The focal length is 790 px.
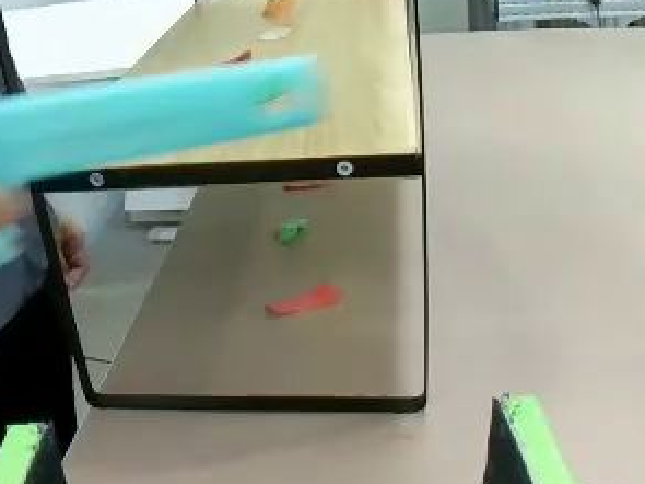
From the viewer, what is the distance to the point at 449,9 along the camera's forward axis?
262.7 cm

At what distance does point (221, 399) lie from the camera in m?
0.466

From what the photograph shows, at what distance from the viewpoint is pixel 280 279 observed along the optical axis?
59.1 centimetres

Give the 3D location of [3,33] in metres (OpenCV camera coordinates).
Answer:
(-0.159, -0.104, 0.366)

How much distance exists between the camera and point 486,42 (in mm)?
1077

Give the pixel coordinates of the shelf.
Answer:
(322, 82)

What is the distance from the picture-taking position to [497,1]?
207.1cm

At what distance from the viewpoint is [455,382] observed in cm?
47.3

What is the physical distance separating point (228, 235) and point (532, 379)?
0.960ft

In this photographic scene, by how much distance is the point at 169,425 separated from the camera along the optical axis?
457 mm

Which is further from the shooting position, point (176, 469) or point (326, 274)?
point (326, 274)

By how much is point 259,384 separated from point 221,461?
68mm

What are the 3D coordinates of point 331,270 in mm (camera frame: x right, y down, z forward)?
(7, 21, 598)

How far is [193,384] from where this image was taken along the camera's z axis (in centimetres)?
49.0

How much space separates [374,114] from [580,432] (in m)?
0.210

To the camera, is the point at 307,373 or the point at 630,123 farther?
the point at 630,123

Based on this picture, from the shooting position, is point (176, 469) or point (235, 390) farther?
point (235, 390)

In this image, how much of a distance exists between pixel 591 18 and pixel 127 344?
6.121 ft

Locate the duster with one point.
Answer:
[114,119]
